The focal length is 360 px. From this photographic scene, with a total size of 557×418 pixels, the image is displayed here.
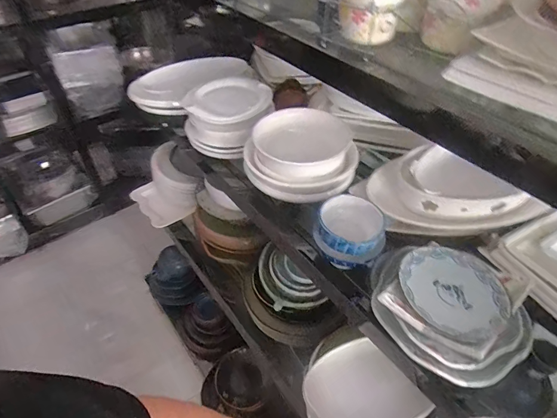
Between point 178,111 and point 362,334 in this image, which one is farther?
point 178,111

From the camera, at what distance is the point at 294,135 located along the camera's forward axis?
839 mm

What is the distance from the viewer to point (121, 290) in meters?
2.578

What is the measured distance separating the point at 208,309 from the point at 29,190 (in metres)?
1.303

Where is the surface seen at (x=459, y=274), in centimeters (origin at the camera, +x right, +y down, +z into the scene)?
(31.2, 11.2, 62.6)

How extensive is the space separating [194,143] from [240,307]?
741 millimetres

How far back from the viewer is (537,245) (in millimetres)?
669

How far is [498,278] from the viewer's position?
0.615 metres

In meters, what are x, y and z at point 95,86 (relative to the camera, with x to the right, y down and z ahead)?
(-0.948, -0.636, 1.887)

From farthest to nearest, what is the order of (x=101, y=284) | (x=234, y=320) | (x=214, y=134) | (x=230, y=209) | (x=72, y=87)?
(x=101, y=284), (x=72, y=87), (x=234, y=320), (x=230, y=209), (x=214, y=134)

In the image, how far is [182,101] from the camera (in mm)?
954

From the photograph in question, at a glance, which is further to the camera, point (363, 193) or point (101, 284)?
point (101, 284)

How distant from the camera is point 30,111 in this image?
5.462 feet

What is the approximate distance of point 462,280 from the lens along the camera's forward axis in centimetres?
61.7

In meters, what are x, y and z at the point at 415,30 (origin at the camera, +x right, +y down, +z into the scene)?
(0.214, -0.279, 0.570)

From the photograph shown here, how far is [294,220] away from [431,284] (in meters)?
0.555

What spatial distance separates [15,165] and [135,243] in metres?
0.838

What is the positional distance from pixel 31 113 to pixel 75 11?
0.523 meters

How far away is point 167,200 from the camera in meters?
1.325

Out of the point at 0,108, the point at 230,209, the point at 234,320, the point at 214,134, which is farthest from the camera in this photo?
the point at 0,108

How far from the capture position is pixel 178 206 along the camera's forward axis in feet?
4.283

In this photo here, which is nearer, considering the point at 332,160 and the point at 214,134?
the point at 332,160

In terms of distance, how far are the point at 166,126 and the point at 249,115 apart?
4.876 feet
